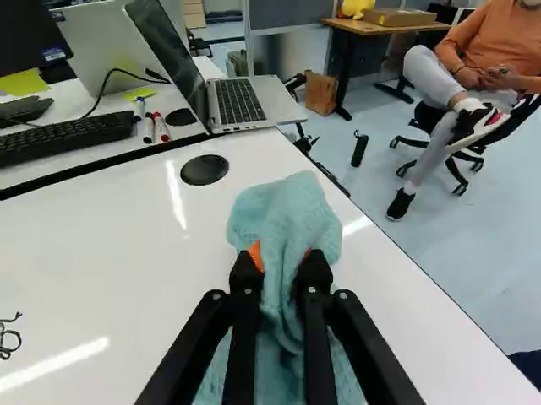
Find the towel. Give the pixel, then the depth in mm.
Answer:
(295, 210), 136 mm

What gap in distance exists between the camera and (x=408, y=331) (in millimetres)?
211

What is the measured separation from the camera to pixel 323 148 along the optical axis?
70.03 inches

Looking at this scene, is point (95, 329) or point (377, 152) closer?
point (95, 329)

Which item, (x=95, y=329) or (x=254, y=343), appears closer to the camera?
(x=254, y=343)

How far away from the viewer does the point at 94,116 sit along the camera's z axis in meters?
0.470

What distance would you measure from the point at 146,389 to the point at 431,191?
5.935 ft

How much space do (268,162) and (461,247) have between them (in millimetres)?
1367

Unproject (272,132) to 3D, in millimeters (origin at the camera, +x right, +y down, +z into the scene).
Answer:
(-12, -179, 463)

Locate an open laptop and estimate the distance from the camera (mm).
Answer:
(241, 102), 524 mm

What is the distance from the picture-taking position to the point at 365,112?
2.189m

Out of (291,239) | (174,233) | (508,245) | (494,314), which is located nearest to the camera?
(291,239)

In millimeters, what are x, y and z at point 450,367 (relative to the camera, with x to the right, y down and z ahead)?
(168, 154, 190)

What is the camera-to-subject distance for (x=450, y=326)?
0.212 m

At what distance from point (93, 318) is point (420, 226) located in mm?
1507

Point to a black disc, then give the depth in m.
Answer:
(204, 170), 0.377 m

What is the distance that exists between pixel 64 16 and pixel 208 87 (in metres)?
0.323

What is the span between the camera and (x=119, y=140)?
1.438 feet

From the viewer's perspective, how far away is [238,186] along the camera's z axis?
1.157 ft

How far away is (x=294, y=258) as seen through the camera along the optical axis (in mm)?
126

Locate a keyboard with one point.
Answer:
[63, 136]
